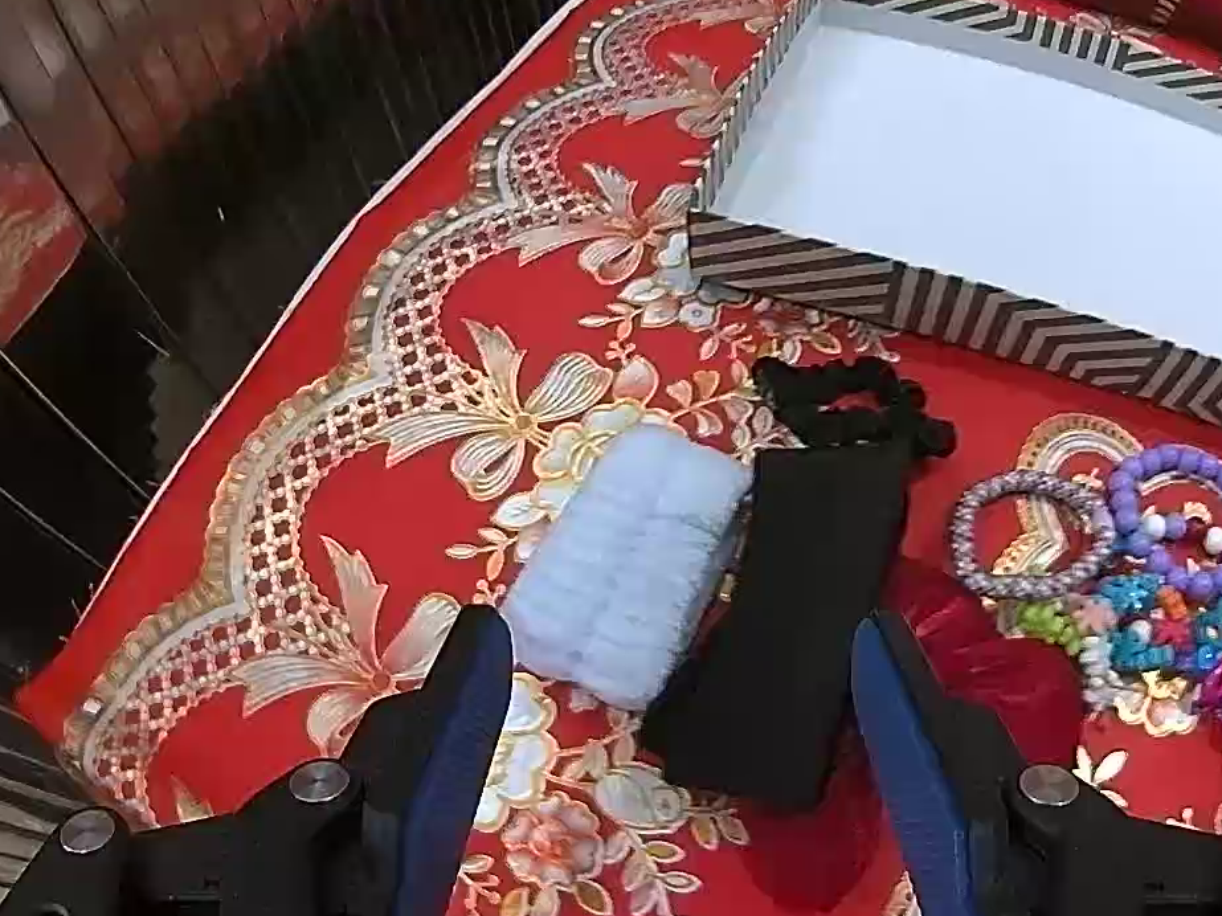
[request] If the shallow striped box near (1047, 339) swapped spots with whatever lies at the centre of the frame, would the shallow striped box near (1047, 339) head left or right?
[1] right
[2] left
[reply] [2]
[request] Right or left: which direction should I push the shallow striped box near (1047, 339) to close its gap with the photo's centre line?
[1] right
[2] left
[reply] [2]
